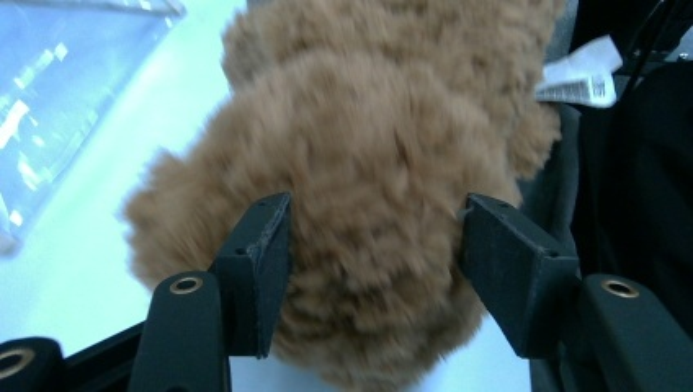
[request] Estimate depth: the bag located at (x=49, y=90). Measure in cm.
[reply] Maybe 28.7 cm.
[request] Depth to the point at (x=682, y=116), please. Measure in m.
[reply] Roughly 0.280 m.
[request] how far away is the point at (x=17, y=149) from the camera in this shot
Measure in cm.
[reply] Roughly 26.0 cm from the viewpoint.
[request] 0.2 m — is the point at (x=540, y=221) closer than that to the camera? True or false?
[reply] False.
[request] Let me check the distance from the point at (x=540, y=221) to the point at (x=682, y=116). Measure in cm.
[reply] Close to 13.2 cm.
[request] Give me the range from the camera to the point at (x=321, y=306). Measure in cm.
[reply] 9.3 cm from the camera.
